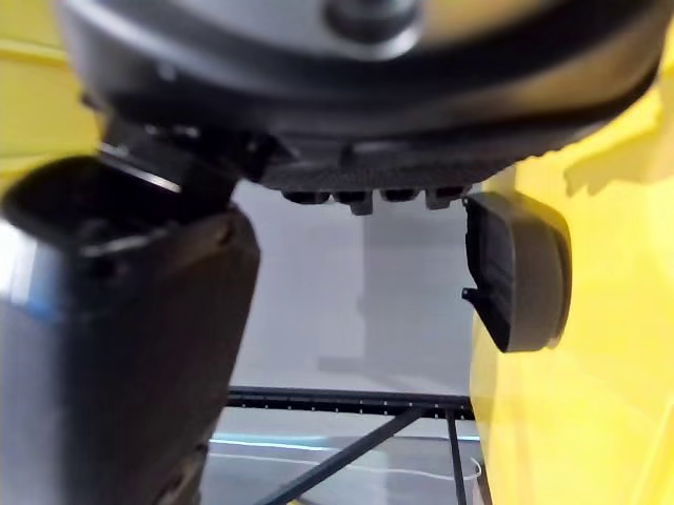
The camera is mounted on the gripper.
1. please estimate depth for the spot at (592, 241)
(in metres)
0.213 m
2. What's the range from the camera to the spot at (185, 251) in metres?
0.055 m
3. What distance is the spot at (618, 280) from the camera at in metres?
0.188 m
